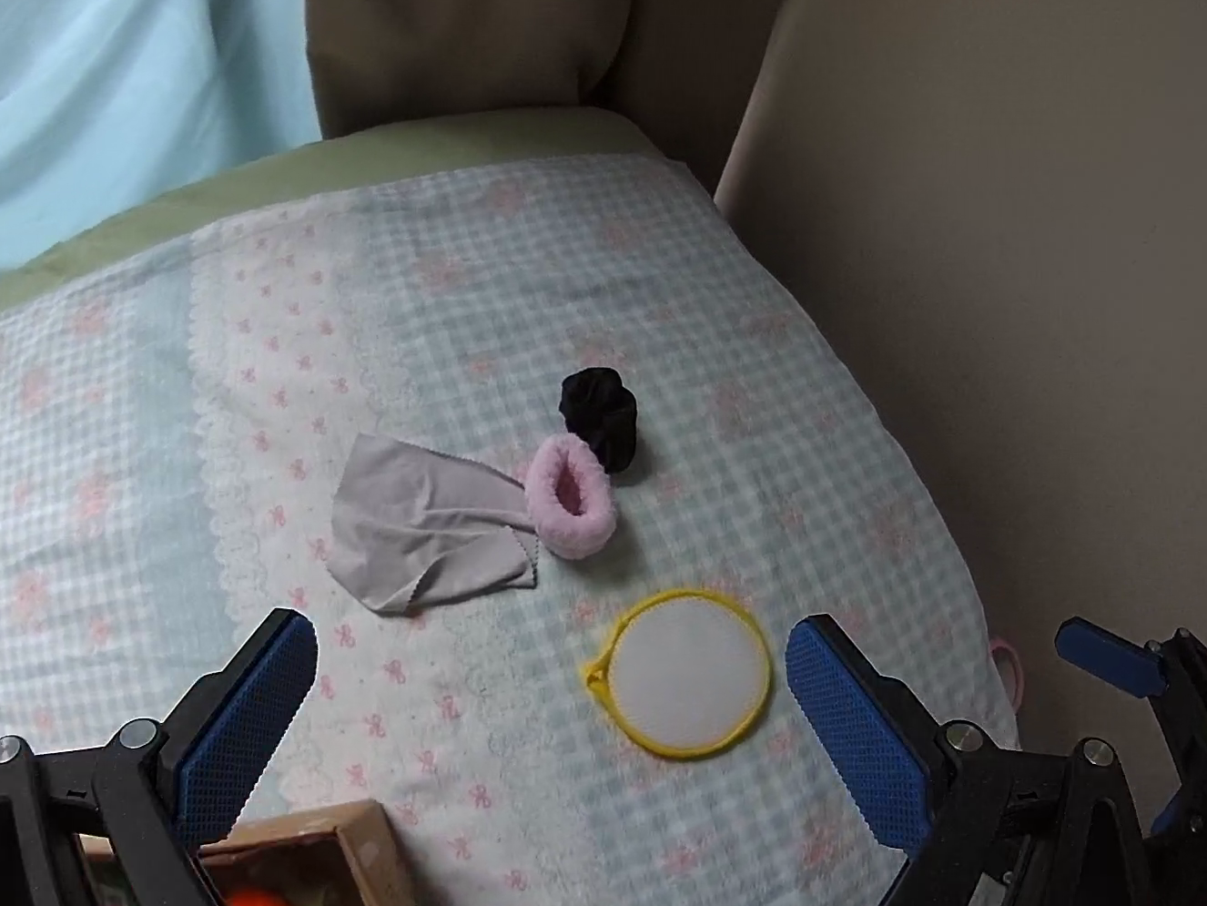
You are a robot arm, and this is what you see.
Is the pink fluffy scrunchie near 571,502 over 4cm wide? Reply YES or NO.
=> YES
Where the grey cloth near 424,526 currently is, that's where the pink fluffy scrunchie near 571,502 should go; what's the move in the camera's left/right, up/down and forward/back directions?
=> 9.7cm to the left, 1.8cm down, 1.3cm forward
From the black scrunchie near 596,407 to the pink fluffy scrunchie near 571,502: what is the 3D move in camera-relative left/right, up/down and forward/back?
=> 1.8cm to the left, 6.1cm down, 2.2cm back
